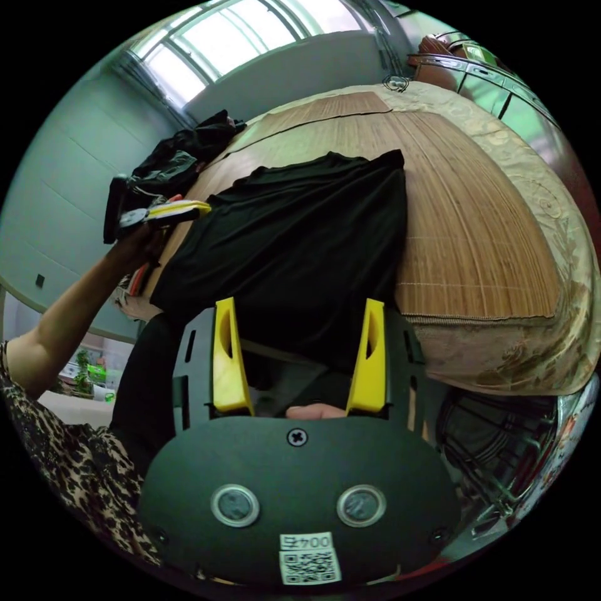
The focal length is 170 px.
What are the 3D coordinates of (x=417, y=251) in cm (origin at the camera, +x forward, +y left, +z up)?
(20.9, -16.3, 7.5)

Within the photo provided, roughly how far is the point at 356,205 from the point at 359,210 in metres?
0.018

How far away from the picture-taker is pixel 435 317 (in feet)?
0.570

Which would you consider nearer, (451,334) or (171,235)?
(451,334)

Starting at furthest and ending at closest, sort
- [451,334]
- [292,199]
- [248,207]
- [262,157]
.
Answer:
[262,157], [248,207], [292,199], [451,334]

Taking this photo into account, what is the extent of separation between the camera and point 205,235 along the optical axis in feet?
1.402

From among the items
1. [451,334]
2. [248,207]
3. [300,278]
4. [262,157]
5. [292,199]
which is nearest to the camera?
[451,334]

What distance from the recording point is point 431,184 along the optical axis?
23.3 cm

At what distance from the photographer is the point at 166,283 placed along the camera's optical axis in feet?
1.351

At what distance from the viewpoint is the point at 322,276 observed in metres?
0.243

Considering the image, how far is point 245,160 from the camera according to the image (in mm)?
572

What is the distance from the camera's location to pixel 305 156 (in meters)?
0.411

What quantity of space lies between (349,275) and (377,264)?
0.042m

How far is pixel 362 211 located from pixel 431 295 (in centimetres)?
16.7

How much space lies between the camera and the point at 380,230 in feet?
0.749

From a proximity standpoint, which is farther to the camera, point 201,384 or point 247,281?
point 247,281

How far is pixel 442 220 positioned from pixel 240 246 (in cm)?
38.1

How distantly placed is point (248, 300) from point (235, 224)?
0.231 m

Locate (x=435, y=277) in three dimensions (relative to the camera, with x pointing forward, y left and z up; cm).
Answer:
(18.8, -17.5, 3.5)

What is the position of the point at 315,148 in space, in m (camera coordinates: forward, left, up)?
(0.414, -0.040, 0.487)

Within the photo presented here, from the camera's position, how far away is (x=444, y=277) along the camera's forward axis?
0.183m

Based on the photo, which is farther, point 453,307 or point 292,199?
point 292,199

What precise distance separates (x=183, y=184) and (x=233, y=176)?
48.8cm
